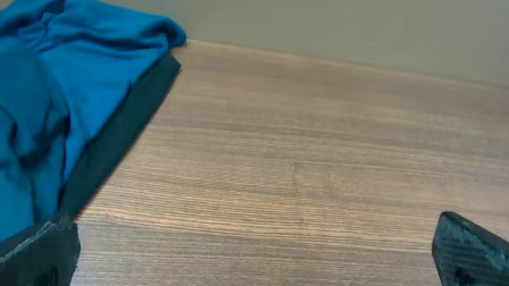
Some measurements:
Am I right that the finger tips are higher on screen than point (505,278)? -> yes
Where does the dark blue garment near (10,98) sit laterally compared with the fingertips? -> left 22.5 centimeters
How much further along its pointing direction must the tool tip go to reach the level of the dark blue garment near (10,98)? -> around 22.5 centimeters
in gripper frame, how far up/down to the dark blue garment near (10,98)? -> down 7.2 centimeters
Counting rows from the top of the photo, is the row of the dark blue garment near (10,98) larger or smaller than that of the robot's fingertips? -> smaller
